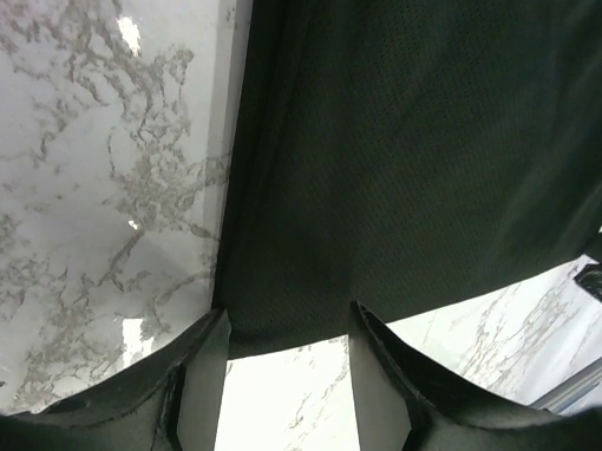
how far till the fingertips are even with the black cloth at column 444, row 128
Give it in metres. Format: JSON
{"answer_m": 0.053}
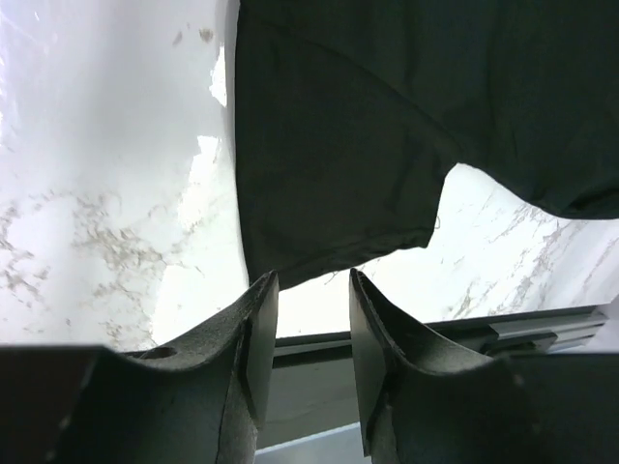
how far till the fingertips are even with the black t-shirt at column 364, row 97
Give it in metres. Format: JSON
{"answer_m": 0.100}
